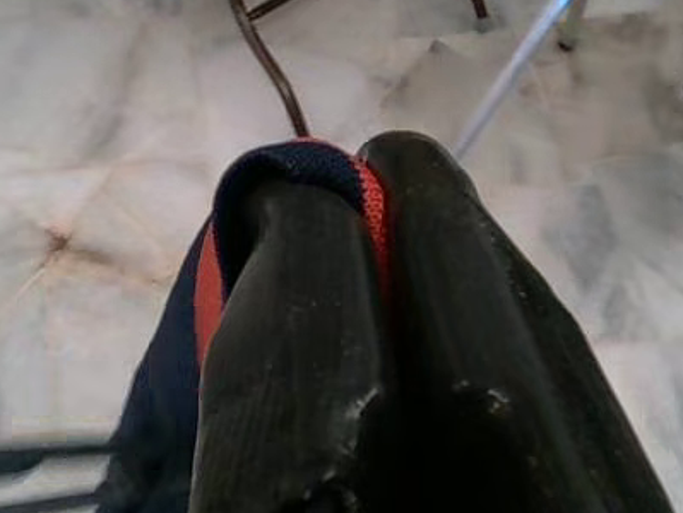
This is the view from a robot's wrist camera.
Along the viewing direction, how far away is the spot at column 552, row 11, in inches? 34 in.
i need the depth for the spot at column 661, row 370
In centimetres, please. 94 cm.
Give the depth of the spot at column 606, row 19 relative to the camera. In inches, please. 48 in.
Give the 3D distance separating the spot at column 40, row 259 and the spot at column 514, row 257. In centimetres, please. 87 cm.
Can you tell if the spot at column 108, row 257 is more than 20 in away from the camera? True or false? True.
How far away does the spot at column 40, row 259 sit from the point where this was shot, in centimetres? 84 cm.
